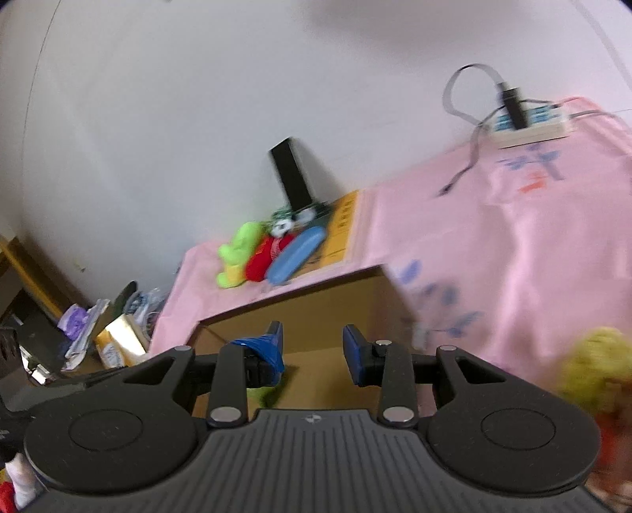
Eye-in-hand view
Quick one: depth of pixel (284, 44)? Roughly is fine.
About 19 inches
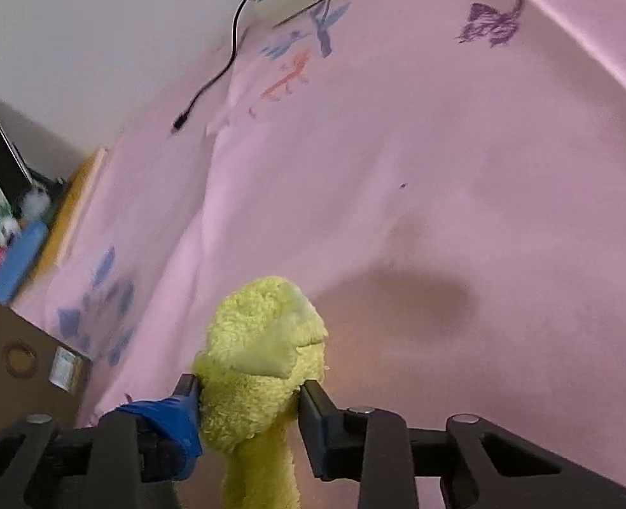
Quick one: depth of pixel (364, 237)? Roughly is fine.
About 8 inches
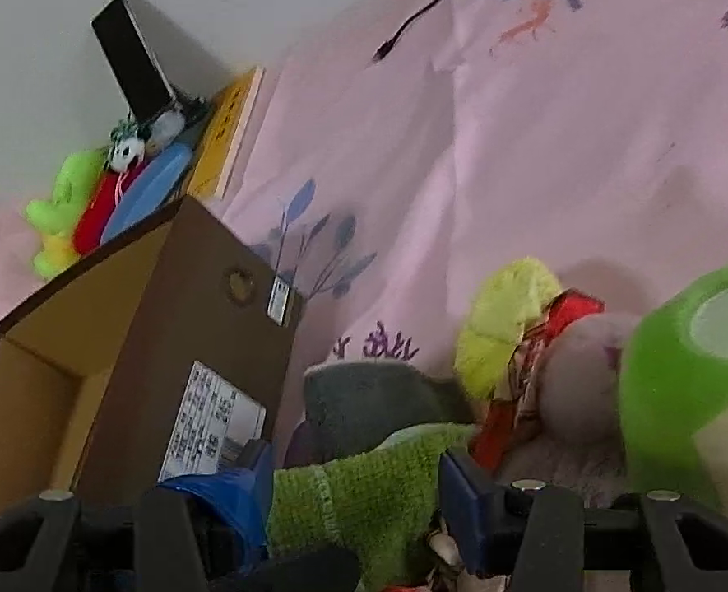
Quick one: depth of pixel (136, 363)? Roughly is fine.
About 11 inches
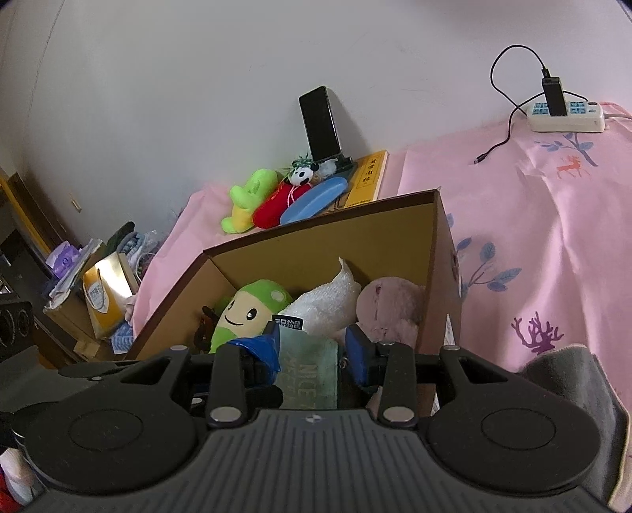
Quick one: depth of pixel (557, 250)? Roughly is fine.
About 9 inches
